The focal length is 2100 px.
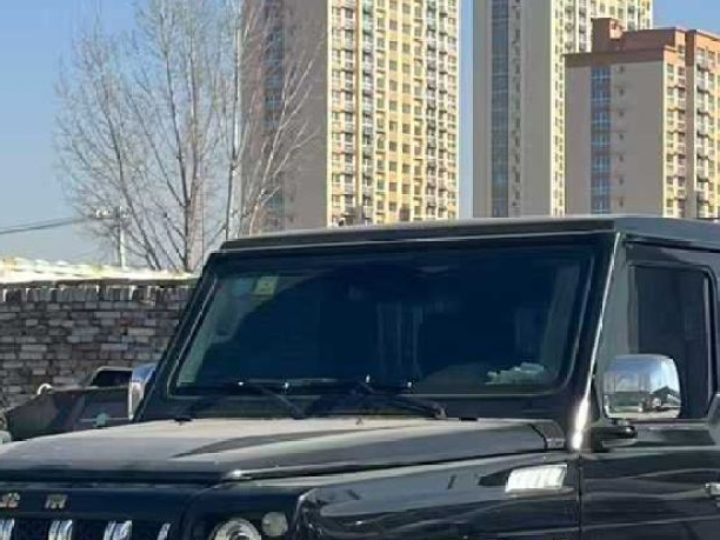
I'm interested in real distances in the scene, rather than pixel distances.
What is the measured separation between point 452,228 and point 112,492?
184 cm

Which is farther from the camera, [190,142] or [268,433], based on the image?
[190,142]

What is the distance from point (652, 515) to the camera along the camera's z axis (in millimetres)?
6824

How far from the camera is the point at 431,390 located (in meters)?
6.88

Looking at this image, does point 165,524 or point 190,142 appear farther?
point 190,142

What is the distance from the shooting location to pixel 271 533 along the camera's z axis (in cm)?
562

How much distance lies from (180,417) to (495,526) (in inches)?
58.8

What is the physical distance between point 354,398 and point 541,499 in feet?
2.78

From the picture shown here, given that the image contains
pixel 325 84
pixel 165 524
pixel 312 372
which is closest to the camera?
pixel 165 524

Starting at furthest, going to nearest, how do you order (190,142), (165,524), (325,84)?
(325,84) > (190,142) > (165,524)

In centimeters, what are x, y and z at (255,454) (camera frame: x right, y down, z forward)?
(-29, 52, 593)

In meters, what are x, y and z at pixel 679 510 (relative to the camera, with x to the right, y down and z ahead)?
(1.07, 0.80, 6.96)

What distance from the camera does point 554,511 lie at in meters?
6.41

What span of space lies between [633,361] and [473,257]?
0.77 m

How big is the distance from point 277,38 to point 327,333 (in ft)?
152

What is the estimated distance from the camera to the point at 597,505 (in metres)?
6.58

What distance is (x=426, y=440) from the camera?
624 cm

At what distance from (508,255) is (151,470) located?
5.57ft

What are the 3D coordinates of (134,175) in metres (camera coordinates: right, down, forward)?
(-5.25, -2.19, 49.09)

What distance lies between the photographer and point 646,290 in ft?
23.2

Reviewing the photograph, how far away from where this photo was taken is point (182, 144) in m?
48.2

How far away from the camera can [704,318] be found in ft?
24.1

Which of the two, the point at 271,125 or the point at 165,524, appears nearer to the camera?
the point at 165,524
